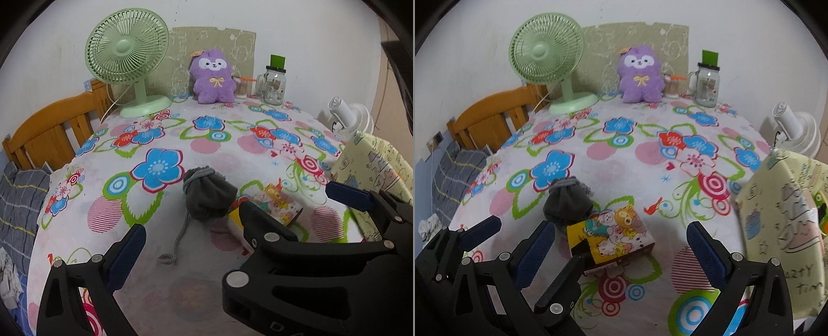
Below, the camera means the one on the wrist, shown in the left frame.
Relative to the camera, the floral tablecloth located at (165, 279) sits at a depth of 12.4 cm.
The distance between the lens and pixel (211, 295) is 11.4 cm.
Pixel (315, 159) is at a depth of 25.7 cm.
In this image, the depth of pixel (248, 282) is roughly 4.7 cm.
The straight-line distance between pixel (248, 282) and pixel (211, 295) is 9.4 cm.
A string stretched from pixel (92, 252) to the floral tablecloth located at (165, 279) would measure 9.4 cm.
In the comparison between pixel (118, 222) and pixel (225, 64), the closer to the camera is pixel (118, 222).
